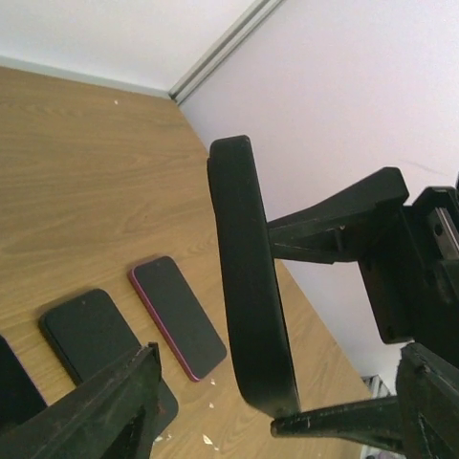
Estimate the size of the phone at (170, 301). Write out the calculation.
Actual span ≈ 14.4 cm
Endpoints: (147, 262), (211, 369)
Apparent span = √((211 − 147)² + (369 − 262)²) = 125 px
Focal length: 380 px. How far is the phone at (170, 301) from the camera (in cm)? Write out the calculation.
Distance from the camera = focal length × actual span / apparent span = 380 × 14.4 / 125 = 43.8 cm
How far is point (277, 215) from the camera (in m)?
0.781
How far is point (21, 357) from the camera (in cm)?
28.9
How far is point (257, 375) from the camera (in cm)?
8.9
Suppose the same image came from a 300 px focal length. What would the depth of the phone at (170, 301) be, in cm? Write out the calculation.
Distance from the camera = focal length × actual span / apparent span = 300 × 14.4 / 125 = 34.6 cm
